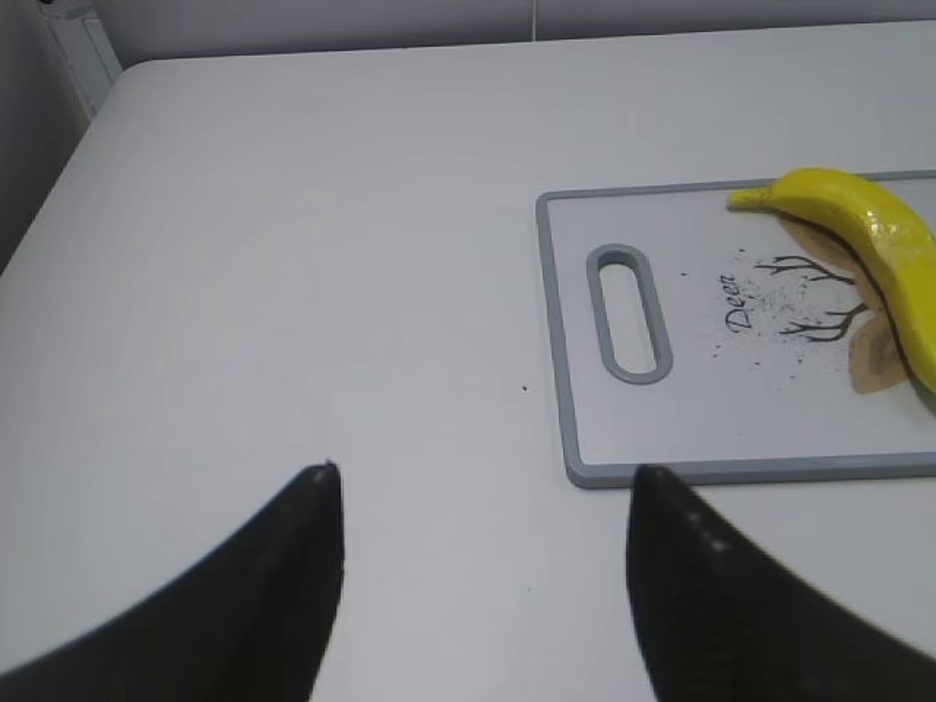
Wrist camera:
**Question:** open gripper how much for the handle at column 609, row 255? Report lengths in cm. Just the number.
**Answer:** 4.0

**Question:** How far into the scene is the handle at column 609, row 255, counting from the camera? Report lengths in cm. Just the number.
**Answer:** 46.3

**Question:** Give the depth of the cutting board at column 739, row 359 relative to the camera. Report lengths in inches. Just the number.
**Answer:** 15.9

